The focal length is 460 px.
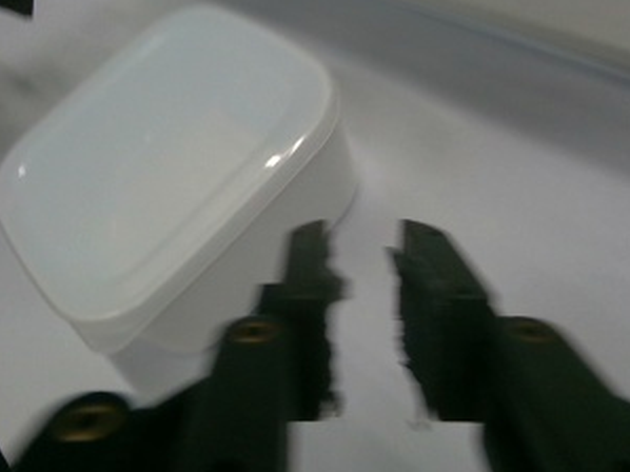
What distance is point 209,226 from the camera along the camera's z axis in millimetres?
152

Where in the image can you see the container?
[165,161]

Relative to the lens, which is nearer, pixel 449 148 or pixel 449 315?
pixel 449 315

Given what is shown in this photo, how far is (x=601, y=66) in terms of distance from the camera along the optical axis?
0.654 feet

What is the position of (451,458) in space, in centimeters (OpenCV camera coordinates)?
(4.7, 7.6, 15.5)

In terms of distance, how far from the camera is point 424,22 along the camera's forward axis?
0.253 m

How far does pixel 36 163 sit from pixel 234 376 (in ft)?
0.563

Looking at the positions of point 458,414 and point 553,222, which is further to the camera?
point 553,222

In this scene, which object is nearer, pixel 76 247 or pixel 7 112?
pixel 76 247

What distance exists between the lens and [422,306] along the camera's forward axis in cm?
8.3

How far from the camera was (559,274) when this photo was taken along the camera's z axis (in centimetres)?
17.1

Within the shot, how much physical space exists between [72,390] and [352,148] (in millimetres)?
177

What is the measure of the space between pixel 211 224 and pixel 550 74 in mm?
172

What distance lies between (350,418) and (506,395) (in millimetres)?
117

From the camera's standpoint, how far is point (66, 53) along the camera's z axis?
34.8cm

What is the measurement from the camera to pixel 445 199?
20.0 cm

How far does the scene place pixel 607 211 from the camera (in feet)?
0.576

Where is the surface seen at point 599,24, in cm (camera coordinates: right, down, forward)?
(13.0, -9.7, 20.4)
